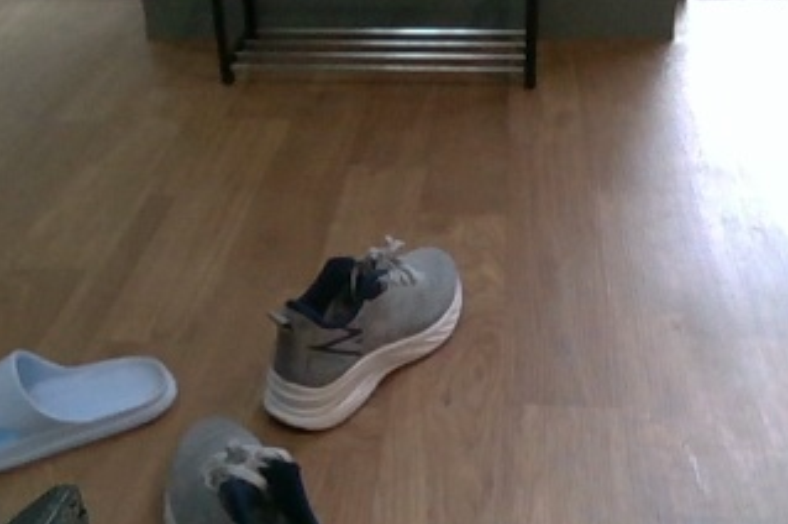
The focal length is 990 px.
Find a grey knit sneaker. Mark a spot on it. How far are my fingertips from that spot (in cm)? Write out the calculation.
Where the fingertips would meet: pixel (492, 522), depth ≈ 10.0 cm
Grey knit sneaker: pixel (379, 312), depth ≈ 88.6 cm
Ahead = object depth − fingertip depth = 88.6 − 10.0 = 78.6 cm
Right of the fingertips ≈ -4.1 cm
Down from the fingertips ≈ -1.2 cm
Straight-line distance = √(ahead² + right² + down²) = √(78.6² + (-4.1)² + (-1.2)²) = 78.7 cm
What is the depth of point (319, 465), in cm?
81.8
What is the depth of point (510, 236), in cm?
113.3
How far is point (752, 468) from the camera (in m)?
0.810
